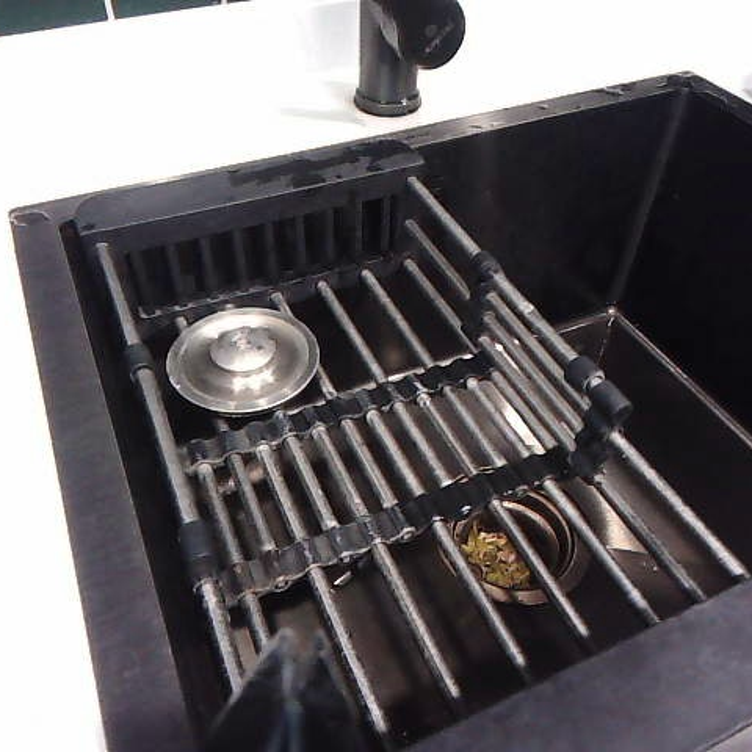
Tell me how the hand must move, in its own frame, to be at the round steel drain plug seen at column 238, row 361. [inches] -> left by 2.6, then down by 4.2, then forward by 11.4
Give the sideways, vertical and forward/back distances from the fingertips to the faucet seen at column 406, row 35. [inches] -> right by 1.1, then up by 2.1, then forward by 15.6
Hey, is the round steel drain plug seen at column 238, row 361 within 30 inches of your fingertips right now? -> Yep
